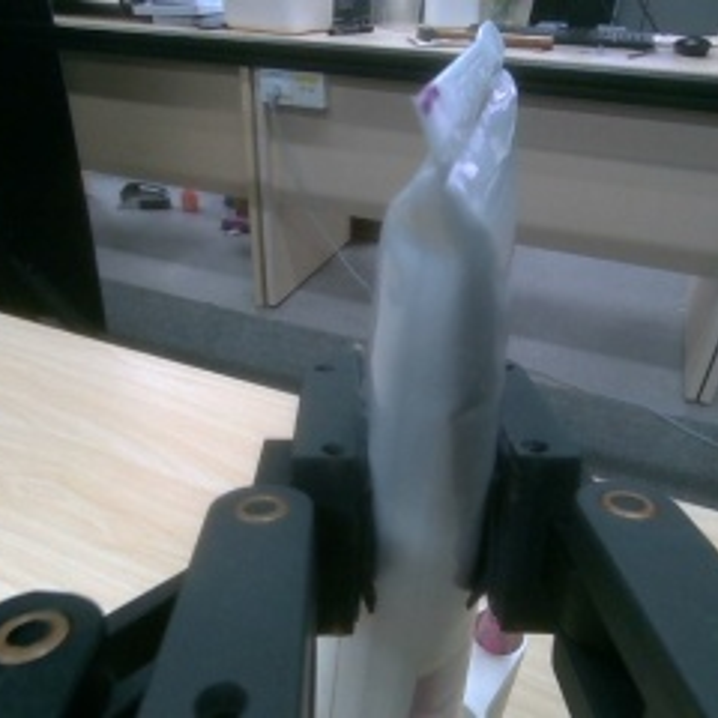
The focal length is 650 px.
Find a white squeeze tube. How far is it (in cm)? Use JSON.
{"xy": [390, 668], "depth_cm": 8.8}
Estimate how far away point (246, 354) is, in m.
1.742
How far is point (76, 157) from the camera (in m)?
1.387
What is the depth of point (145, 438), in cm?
47.9
